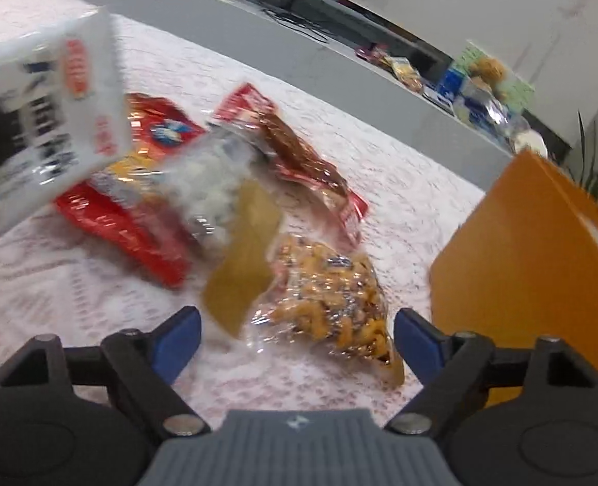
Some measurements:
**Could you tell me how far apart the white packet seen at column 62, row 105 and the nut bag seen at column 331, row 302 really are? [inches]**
A string stretched from the white packet seen at column 62, row 105 to the nut bag seen at column 331, row 302 would measure 5.5 inches.

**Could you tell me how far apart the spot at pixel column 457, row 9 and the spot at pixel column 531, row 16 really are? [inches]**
A string stretched from the spot at pixel column 457, row 9 to the spot at pixel column 531, row 16 would measure 13.2 inches.

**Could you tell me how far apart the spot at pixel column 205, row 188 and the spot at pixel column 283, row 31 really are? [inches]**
A string stretched from the spot at pixel column 205, row 188 to the spot at pixel column 283, row 31 would measure 52.4 inches.

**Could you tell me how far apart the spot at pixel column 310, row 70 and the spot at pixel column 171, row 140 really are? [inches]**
A string stretched from the spot at pixel column 310, row 70 to the spot at pixel column 171, row 140 would measure 50.6 inches.

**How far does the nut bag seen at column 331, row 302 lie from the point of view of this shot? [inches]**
Along the camera's viewing axis, the nut bag seen at column 331, row 302 is 7.0 inches out.

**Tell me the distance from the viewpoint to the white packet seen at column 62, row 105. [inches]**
The camera sees the white packet seen at column 62, row 105 at a depth of 4.4 inches.

